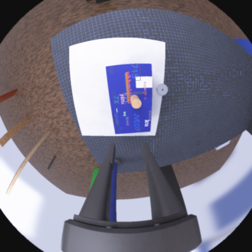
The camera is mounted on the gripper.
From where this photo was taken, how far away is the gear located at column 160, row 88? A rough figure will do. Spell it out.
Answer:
thirty-two centimetres
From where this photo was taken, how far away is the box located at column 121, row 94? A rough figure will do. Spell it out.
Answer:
twenty-five centimetres
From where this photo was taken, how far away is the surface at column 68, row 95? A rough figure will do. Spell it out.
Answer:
thirty-four centimetres
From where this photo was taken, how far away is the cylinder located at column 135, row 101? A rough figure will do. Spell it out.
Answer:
twenty-one centimetres
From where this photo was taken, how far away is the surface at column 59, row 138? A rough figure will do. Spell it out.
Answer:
one hundred forty-four centimetres
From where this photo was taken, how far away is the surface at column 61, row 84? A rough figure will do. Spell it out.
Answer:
thirty-one centimetres
